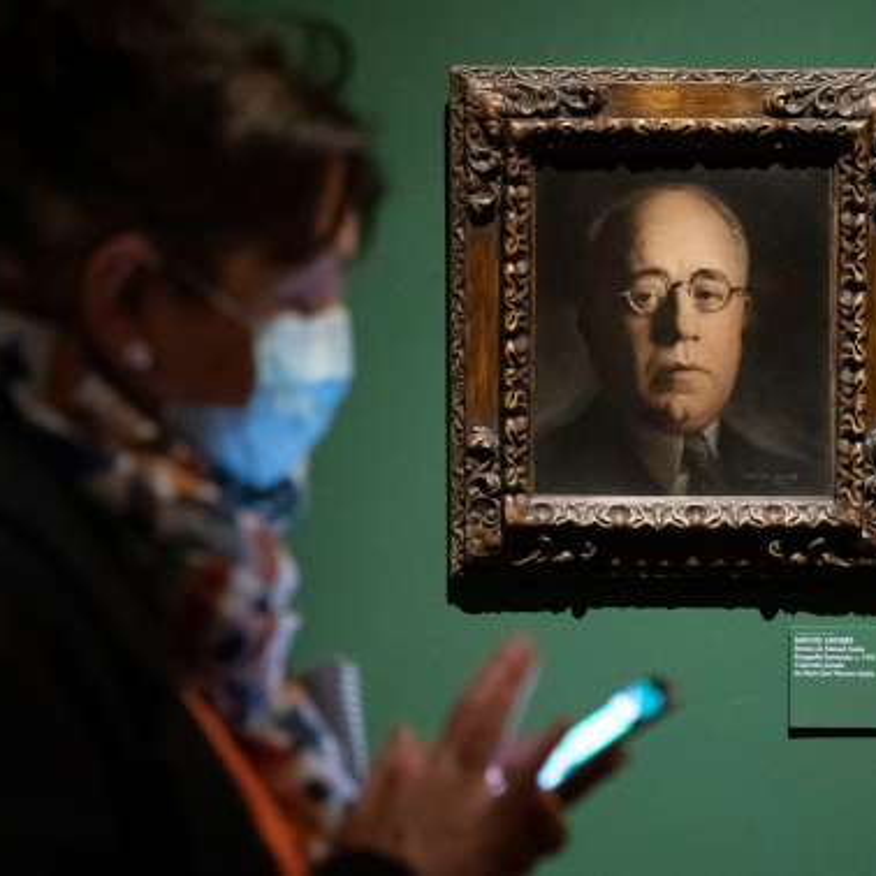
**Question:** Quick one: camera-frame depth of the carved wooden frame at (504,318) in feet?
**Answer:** 5.7 feet

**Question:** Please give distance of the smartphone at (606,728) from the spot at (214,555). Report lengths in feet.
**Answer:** 1.1 feet

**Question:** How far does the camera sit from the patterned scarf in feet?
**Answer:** 3.4 feet

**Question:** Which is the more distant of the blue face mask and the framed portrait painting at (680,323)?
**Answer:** the framed portrait painting

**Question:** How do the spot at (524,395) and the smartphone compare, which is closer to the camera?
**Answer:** the smartphone

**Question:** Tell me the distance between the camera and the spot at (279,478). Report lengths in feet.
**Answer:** 4.0 feet

